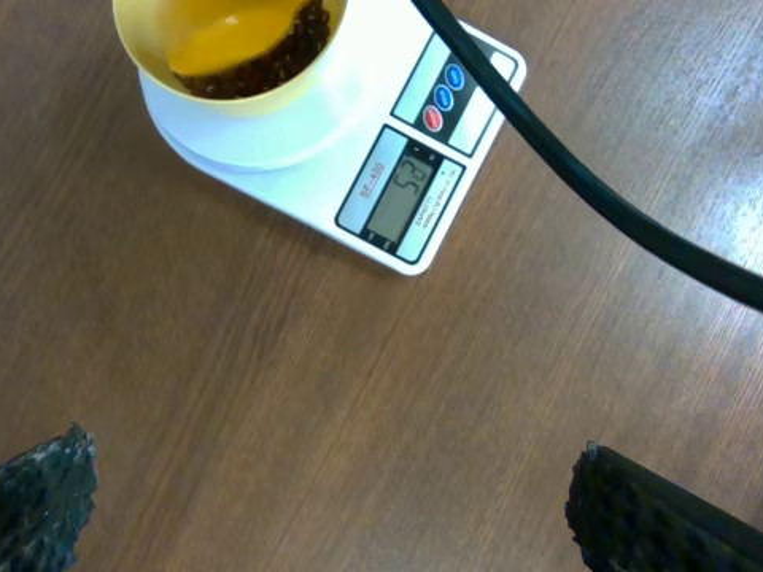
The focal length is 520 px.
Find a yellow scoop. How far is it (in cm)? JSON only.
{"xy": [221, 30], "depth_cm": 25.6}
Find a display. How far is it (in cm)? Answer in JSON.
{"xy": [412, 175], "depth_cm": 30.7}
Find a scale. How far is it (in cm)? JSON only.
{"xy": [363, 159], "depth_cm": 30.6}
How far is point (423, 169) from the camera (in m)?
0.308
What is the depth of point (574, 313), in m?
0.312
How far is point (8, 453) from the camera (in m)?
0.328
